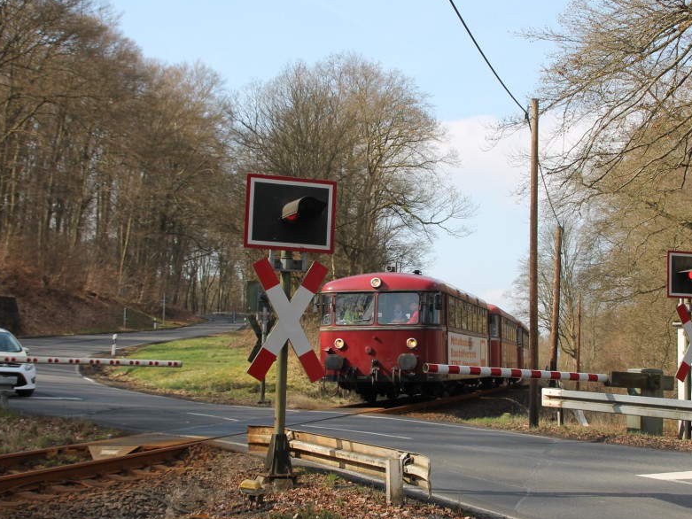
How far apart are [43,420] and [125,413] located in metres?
1.51

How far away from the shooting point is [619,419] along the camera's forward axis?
22.2 m

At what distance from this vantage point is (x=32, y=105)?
36.7m

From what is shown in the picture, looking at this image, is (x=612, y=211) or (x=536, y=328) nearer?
(x=536, y=328)

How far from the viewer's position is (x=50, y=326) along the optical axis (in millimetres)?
41563

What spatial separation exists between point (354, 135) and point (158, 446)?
94.8 ft

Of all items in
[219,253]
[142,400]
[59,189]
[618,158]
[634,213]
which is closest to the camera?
[618,158]

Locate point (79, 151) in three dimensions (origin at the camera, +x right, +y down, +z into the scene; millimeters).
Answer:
(-14319, -5833, 43600)

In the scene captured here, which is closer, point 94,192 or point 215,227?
point 215,227

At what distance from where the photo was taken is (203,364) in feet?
95.8

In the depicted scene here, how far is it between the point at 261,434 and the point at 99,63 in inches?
1251

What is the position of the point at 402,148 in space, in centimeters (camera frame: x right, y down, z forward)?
(272, -532, 3815)

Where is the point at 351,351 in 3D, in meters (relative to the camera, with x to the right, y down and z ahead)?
(0.13, 2.22, 19.34)

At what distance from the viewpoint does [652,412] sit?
12413 millimetres

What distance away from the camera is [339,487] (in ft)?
24.6

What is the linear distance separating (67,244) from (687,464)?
42312 millimetres

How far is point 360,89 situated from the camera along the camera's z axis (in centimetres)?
3856

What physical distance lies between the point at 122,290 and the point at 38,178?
1333cm

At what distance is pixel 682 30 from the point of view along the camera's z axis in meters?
9.96

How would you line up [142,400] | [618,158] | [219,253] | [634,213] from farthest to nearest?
[219,253] > [634,213] > [142,400] > [618,158]

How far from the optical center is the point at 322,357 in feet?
64.3

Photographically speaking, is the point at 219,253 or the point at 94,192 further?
the point at 219,253

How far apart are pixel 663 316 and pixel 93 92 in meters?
26.0
